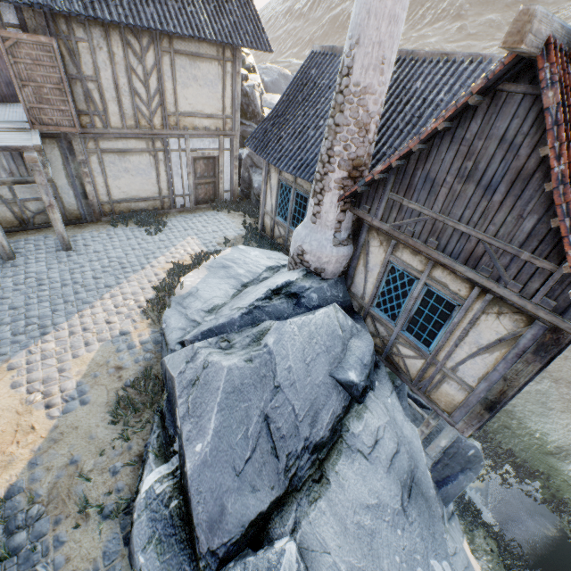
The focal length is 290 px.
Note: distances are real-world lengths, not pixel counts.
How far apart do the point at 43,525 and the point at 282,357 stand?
3975mm

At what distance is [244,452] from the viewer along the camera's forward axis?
415cm

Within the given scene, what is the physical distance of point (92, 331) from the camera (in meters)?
6.59

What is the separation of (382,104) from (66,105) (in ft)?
28.9

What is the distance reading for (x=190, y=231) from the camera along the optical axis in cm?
1094

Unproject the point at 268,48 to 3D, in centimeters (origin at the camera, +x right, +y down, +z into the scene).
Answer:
(-62, -843, 1016)

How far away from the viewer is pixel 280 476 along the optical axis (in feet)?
14.2

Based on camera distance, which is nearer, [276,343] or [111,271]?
[276,343]

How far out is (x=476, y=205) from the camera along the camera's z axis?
168 inches

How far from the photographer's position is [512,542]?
12.5m

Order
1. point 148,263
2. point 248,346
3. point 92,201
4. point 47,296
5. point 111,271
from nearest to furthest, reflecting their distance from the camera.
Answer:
1. point 248,346
2. point 47,296
3. point 111,271
4. point 148,263
5. point 92,201

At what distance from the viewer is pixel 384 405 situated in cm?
586

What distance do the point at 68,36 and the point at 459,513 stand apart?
22.3 m

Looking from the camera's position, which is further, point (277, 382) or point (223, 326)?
point (223, 326)

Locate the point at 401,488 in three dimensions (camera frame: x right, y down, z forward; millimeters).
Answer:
(1906, 3349, 4711)

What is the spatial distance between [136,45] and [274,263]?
7.80 meters

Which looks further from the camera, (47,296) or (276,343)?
(47,296)

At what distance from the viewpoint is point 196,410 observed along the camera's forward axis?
4.24 m

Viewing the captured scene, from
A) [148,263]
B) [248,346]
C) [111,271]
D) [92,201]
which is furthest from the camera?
[92,201]

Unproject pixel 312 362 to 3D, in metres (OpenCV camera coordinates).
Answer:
(0.50, 1.43, 5.27)

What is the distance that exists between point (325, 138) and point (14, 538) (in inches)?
314

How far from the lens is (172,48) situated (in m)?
9.14

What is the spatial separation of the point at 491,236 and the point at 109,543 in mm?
6841
